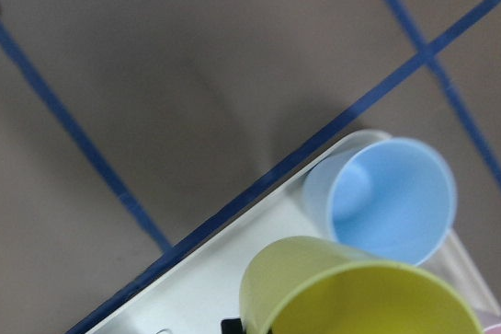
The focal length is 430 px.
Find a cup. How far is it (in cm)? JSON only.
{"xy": [381, 198], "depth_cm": 31.6}
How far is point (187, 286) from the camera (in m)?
0.333
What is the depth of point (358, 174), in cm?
32.5
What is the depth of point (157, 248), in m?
0.331
